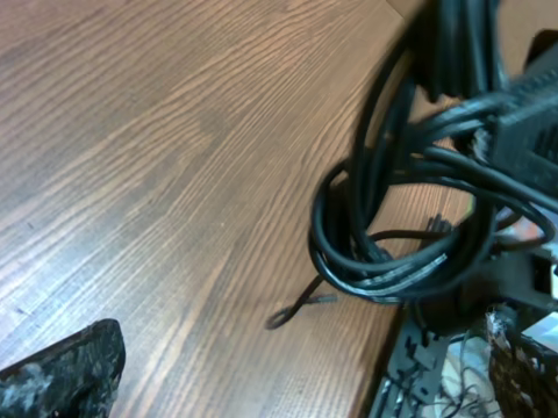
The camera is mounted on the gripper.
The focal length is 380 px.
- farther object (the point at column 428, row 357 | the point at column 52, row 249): point at column 428, row 357
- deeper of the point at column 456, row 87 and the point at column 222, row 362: point at column 222, row 362
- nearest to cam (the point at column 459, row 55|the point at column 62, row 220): point at column 459, row 55
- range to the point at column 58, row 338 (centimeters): 30
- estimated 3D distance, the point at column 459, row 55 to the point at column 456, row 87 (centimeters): 1
